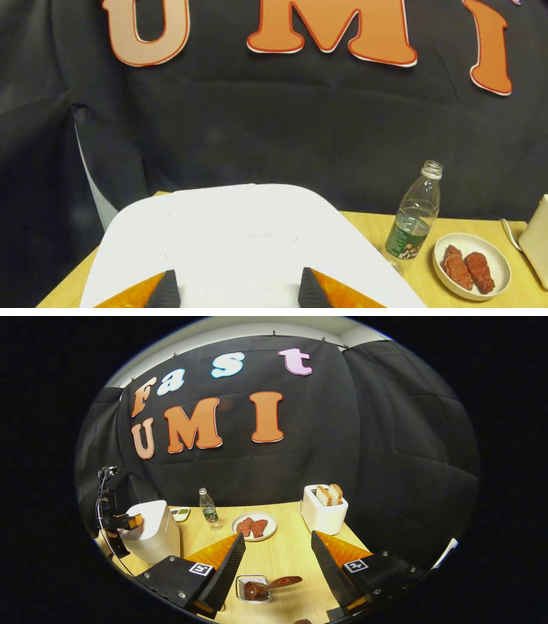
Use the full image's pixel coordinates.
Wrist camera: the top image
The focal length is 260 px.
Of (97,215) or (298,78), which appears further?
(97,215)

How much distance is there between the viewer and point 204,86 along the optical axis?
1.790 feet

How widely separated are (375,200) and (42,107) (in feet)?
3.168

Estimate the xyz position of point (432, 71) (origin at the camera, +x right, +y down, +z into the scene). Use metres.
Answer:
(0.348, -0.212, 0.452)

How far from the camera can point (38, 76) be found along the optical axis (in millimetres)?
492

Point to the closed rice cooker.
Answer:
[236, 247]

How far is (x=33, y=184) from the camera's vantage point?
492 millimetres

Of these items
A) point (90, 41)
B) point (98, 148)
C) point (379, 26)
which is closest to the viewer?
point (379, 26)

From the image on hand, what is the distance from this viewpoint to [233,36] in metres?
0.504

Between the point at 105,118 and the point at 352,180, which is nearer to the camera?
the point at 352,180

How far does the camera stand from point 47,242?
53.3 cm

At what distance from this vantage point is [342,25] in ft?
1.504

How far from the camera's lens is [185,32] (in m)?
0.517

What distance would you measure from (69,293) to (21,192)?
429 mm

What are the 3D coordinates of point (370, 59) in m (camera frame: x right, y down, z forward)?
(0.204, -0.225, 0.472)

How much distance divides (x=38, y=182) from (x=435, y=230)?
1.082m

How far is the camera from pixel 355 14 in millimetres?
446

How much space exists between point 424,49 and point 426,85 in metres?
0.094
